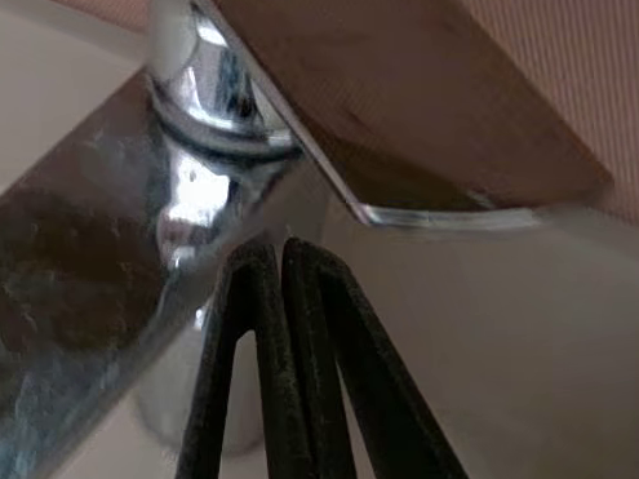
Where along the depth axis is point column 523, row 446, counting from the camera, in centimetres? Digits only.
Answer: 24.3
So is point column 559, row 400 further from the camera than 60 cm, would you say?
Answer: No
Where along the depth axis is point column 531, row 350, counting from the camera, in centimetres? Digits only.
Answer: 24.9
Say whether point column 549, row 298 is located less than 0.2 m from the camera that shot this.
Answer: No
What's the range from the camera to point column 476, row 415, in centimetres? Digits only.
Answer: 24.8
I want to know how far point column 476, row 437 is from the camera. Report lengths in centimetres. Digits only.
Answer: 24.4
